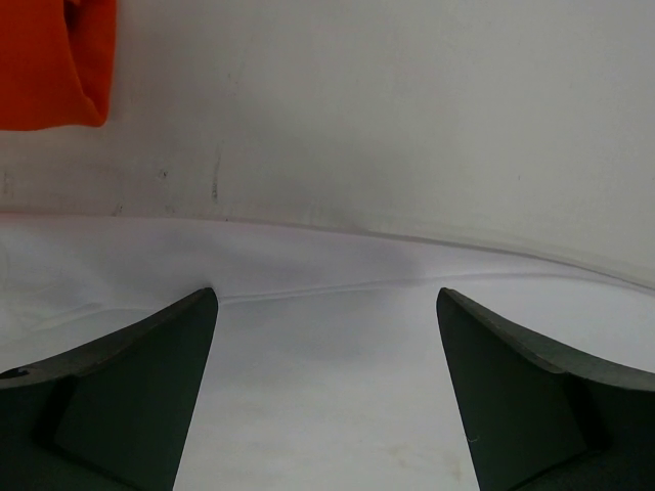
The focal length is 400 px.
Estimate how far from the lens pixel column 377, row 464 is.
Depth: 7.7 inches.
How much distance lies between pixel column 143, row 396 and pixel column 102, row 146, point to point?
approx 3.9 inches
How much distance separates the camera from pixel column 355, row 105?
Estimated at 6.4 inches.
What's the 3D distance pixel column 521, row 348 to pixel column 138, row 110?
Looks like 5.8 inches.
